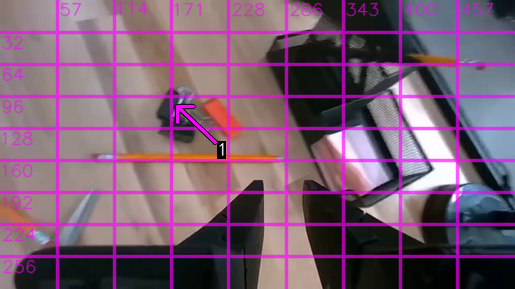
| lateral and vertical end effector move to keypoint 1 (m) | left by 0.098, then up by 0.000 |
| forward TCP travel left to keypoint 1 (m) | 0.167 |
